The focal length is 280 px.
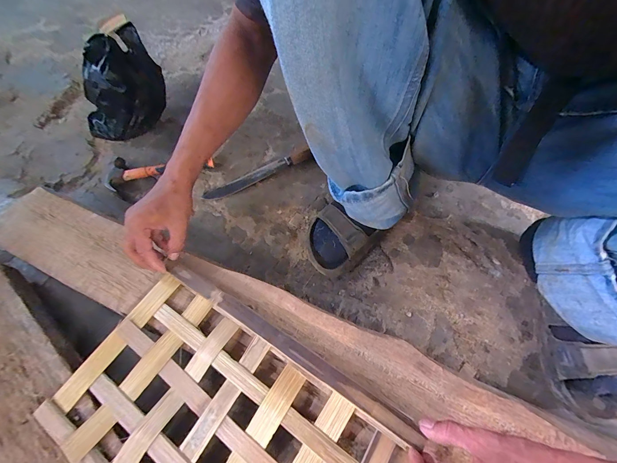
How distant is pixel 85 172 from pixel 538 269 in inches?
33.72

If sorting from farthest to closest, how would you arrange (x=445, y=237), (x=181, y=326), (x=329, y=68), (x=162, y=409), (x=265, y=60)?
(x=445, y=237) > (x=265, y=60) > (x=181, y=326) > (x=162, y=409) > (x=329, y=68)

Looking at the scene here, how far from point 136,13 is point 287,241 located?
3.685 ft

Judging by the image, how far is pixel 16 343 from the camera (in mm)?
372

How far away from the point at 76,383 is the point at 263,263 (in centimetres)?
27.7

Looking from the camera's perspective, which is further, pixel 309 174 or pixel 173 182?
pixel 309 174

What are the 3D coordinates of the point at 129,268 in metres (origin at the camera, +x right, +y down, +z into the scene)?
(-0.271, 0.055, 0.424)

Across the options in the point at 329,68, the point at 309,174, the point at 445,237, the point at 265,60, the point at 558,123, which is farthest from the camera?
the point at 309,174

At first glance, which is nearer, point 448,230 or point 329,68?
point 329,68

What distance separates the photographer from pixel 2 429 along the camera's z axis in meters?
0.323

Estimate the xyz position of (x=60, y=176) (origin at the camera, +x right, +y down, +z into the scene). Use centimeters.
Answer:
(-53.3, -11.8, 60.3)

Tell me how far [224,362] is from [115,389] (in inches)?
5.16

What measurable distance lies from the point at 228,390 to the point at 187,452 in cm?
6.8

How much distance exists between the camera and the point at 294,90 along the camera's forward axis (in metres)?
0.207

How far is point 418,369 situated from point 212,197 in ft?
1.507

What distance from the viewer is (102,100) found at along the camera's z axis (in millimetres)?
583

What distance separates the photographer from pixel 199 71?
2.668 feet

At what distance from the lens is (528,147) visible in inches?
11.82

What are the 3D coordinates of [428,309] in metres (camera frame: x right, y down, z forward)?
(0.184, 0.120, 0.428)

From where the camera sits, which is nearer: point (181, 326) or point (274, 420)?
point (274, 420)

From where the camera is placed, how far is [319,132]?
24.4 centimetres

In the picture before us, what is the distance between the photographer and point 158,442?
11.85 inches

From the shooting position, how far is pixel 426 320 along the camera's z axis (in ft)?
1.374
